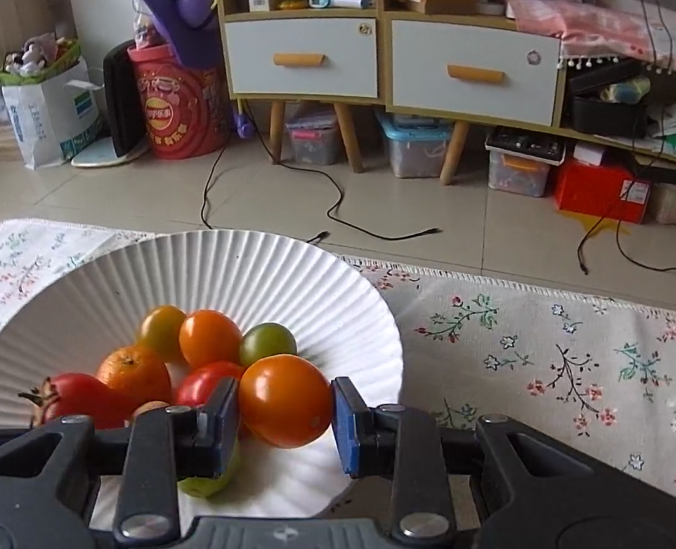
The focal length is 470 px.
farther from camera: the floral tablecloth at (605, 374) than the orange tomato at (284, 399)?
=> yes
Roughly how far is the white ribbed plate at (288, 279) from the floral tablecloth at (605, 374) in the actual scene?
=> around 7.4 inches
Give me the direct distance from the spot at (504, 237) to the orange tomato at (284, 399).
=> around 34.5 inches
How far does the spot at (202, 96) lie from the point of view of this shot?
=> around 46.8 inches
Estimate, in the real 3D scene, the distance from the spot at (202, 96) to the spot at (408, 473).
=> around 50.8 inches
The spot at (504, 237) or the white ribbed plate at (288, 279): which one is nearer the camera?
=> the white ribbed plate at (288, 279)
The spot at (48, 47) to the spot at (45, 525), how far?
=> around 63.2 inches
